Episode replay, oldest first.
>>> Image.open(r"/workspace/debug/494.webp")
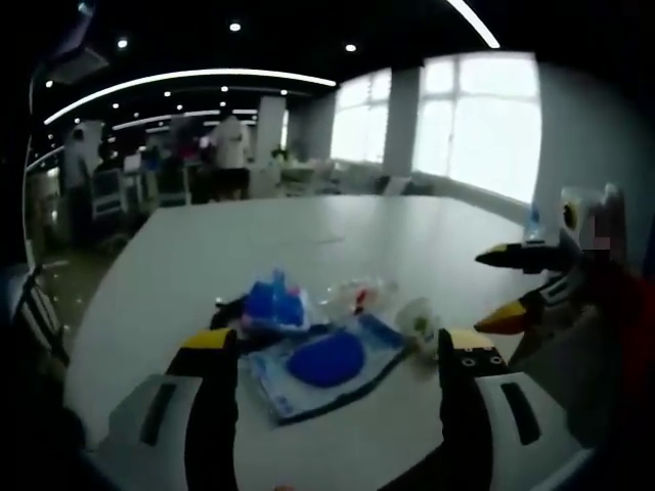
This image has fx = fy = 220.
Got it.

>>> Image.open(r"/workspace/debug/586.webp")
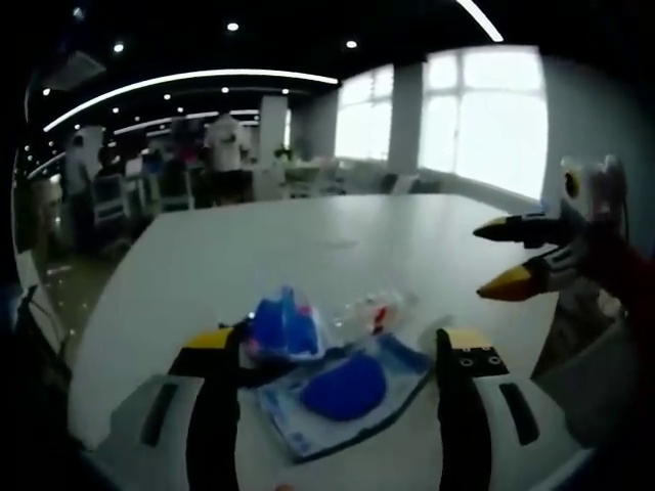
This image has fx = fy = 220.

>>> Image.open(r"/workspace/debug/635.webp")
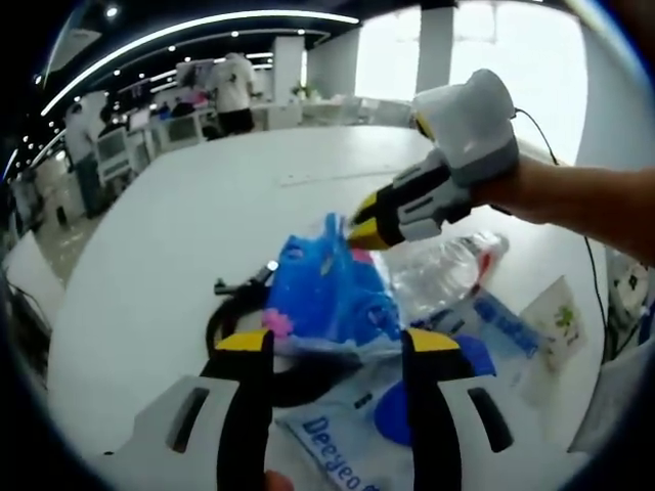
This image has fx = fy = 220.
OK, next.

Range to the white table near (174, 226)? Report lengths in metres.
about 0.268 meters
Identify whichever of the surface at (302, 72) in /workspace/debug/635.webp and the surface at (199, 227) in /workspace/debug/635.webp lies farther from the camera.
the surface at (302, 72) in /workspace/debug/635.webp
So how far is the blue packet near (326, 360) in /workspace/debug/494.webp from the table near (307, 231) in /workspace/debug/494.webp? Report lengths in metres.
about 0.519 meters
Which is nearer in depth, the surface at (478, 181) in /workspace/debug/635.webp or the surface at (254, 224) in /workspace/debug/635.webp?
the surface at (478, 181) in /workspace/debug/635.webp
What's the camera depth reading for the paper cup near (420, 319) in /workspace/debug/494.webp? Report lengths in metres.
about 0.285 meters
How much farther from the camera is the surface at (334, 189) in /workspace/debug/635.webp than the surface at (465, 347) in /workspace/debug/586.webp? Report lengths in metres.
0.291 meters
